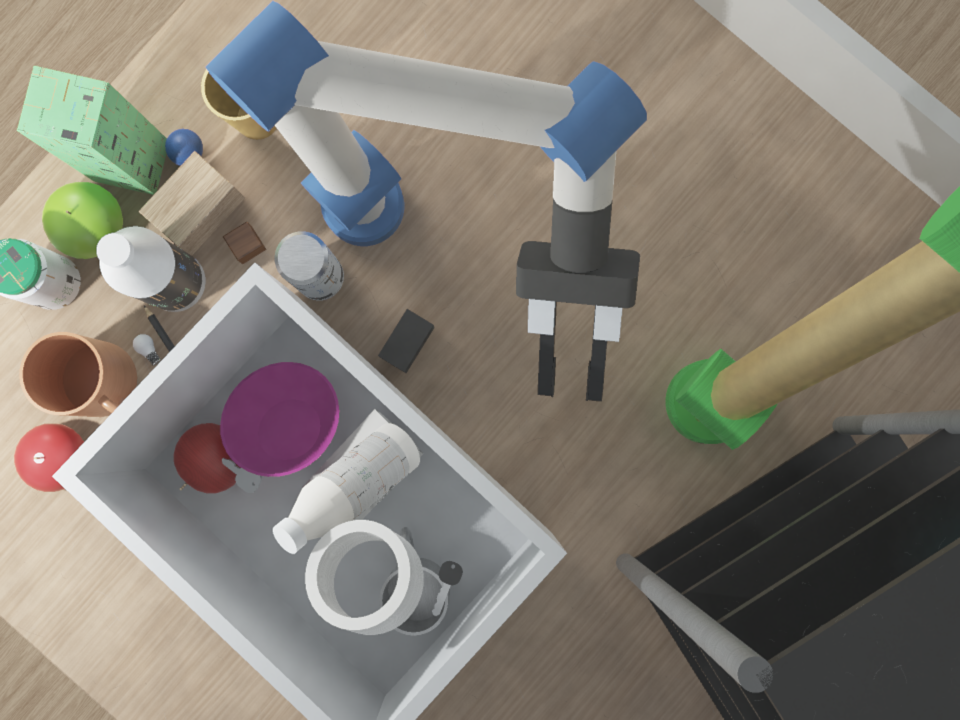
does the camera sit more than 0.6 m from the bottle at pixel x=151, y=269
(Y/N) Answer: Y
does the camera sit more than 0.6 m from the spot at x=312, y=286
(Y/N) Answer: Y
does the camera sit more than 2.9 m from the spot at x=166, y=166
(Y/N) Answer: N
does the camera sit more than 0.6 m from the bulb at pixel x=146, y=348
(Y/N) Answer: Y
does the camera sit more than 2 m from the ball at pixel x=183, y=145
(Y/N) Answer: N
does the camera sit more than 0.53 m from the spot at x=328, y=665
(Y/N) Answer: Y
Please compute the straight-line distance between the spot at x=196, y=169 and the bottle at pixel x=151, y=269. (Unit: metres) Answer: Roughly 0.16 m.
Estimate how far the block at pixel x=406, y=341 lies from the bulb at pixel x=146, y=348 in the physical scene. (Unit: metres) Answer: Around 0.28 m, point to point.
